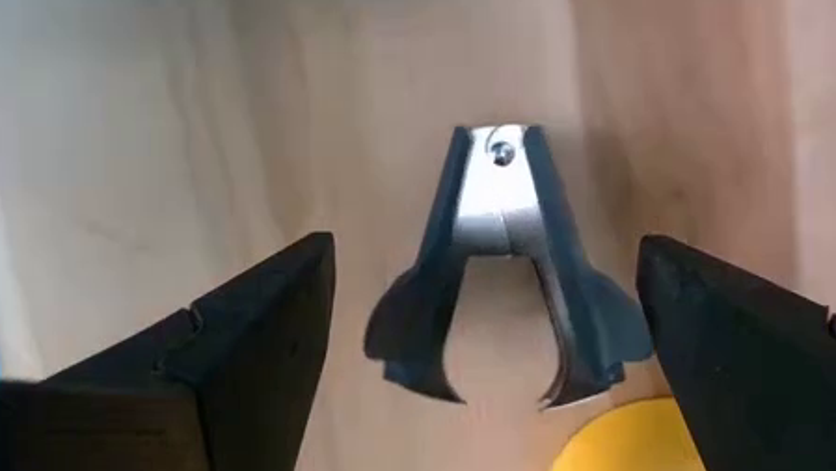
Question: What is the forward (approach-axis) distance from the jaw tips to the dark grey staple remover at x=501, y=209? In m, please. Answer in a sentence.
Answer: The fingertips would come level with the dark grey staple remover at x=501, y=209 after a forward move of 0.012 m.

